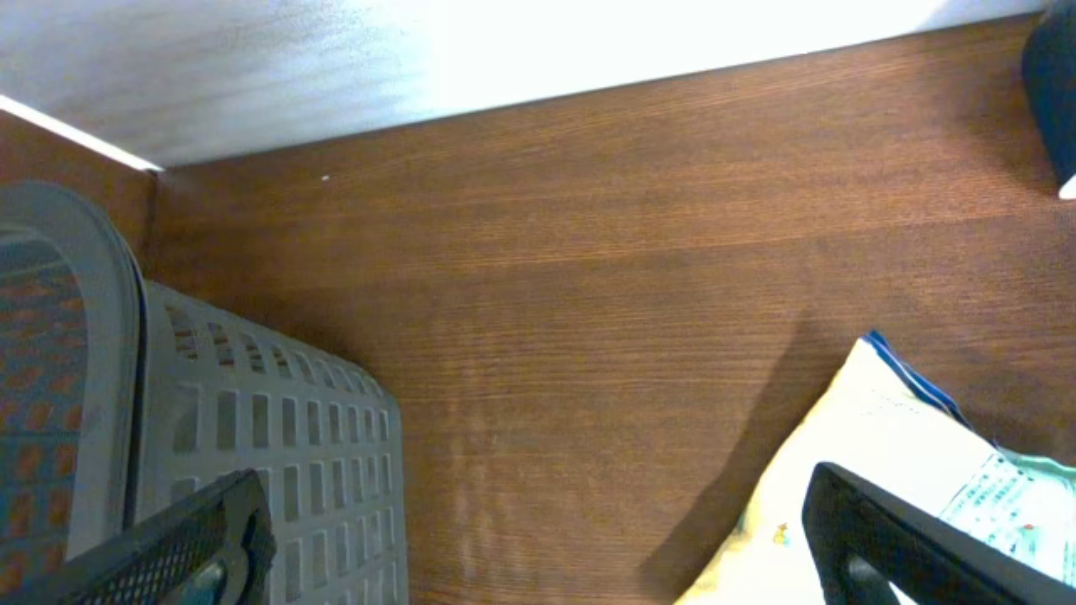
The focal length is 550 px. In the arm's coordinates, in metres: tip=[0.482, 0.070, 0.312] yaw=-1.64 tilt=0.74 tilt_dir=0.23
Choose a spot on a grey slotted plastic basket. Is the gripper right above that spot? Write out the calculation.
Grey slotted plastic basket: at (259, 404)
Where the gripper would land: (651, 454)
Gap right in the picture ~ -0.188 m
Gap up in the picture ~ 0.026 m
Picture right, in the arm's axes = (cos(yaw), sin(yaw)) = (cos(-1.64), sin(-1.64)) = (-0.069, -0.998)
Picture up, in the arm's axes = (-sin(yaw), cos(yaw)) = (0.998, -0.069)
Move = gap right * picture right + gap up * picture up = -0.188 * (-0.069, -0.998) + 0.026 * (0.998, -0.069) = (0.039, 0.186) m
Target = tip + move = (0.482, 0.070) + (0.039, 0.186) = (0.521, 0.256) m
Length of the move = sqrt(0.039**2 + 0.186**2) = 0.190 m
Lined up (within 0.02 m)? 0.190 >= 0.02, so no
